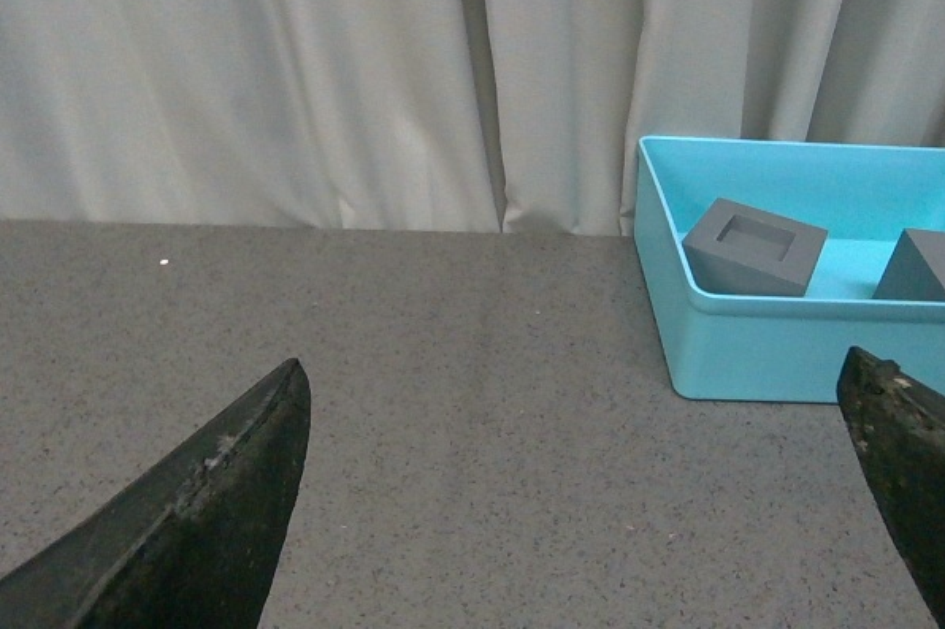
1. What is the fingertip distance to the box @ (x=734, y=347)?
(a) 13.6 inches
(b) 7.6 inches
a
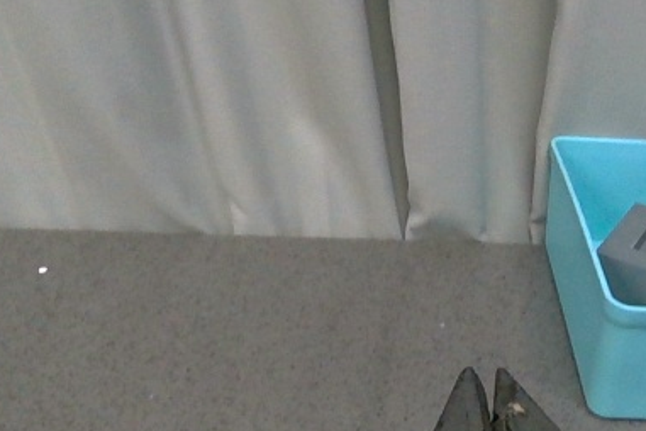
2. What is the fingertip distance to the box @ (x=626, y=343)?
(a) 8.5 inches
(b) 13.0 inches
b
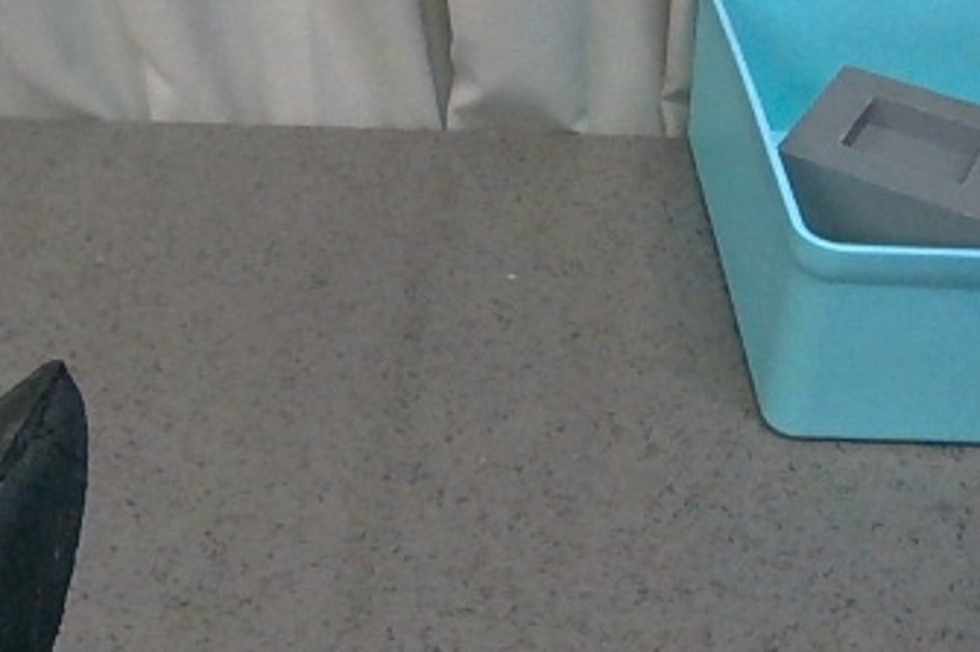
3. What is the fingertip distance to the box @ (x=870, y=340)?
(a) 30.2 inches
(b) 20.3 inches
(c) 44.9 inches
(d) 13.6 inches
d
